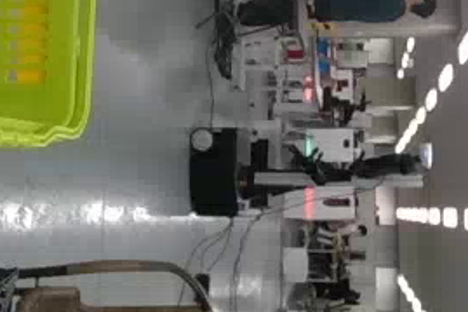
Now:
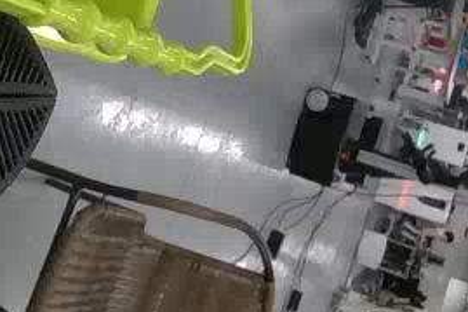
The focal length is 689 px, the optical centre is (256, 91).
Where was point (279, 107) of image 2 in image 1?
[168, 157]
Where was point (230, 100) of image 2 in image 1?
[123, 163]
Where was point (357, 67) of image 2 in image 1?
[230, 98]
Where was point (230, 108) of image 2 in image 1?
[124, 171]
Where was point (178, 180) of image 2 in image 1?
[94, 253]
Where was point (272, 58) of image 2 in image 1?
[149, 114]
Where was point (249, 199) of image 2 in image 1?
[167, 251]
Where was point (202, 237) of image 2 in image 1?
[133, 301]
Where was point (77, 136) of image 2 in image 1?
out of view
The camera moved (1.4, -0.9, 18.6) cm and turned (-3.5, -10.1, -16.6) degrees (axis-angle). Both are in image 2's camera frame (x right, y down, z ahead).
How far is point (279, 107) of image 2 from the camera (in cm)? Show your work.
Match in image 1: (168, 157)
Lens distortion: small
With the camera's turn undone = (168, 157) rotated by (3.5, 10.1, 16.6) degrees = (279, 105)
Shift in y = 105 - 107 = -2 px, too small to triangulate
Depth by eye: about 393.1 cm
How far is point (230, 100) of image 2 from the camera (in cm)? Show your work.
Match in image 1: (123, 163)
Lens distortion: small
With the camera's turn undone = (123, 163) rotated by (3.5, 10.1, 16.6) degrees = (236, 97)
Shift in x = 236 - 230 = 6 px, too small to triangulate
Depth by eye: about 315.5 cm
